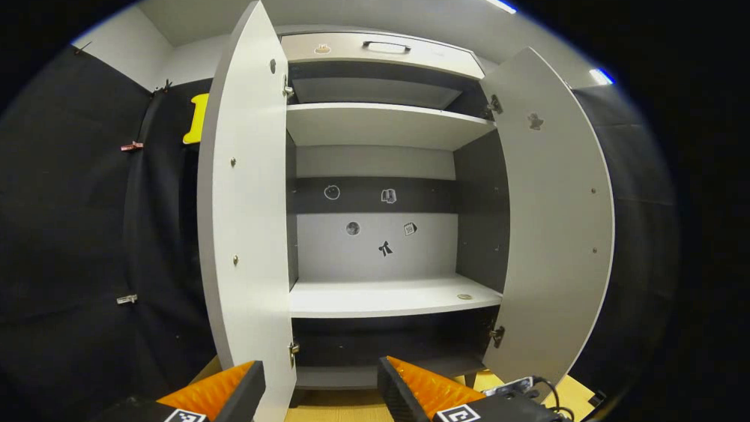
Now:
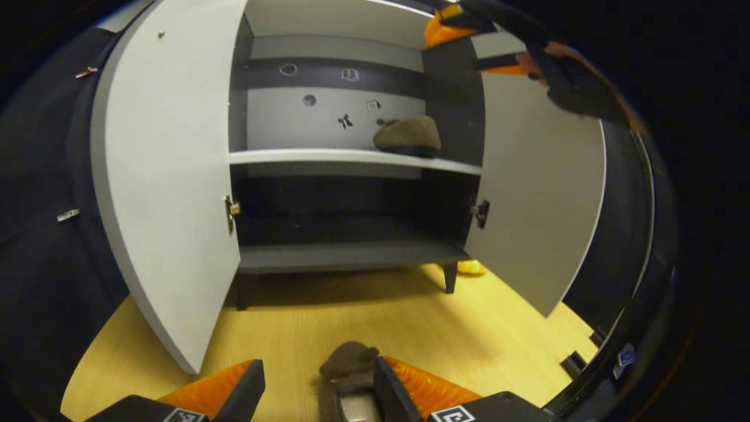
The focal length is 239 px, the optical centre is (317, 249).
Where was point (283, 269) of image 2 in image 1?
[330, 387]
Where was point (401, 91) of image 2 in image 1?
[435, 208]
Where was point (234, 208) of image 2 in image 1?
[294, 346]
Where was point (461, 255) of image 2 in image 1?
[479, 367]
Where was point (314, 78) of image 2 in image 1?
[356, 202]
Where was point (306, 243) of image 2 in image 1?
[349, 364]
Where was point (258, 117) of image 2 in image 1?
[307, 246]
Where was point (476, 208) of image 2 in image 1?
[494, 331]
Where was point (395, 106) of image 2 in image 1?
[430, 226]
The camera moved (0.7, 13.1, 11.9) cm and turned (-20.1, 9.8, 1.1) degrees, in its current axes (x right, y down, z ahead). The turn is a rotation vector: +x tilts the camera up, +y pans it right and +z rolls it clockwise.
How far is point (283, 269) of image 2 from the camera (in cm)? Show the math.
Same point in image 1: (330, 387)
Lens distortion: too large to triangulate
Estimated depth ≈ 41.5 cm
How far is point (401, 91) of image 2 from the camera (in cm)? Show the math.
Same point in image 1: (435, 208)
Lens distortion: too large to triangulate
Estimated depth ≈ 50.3 cm
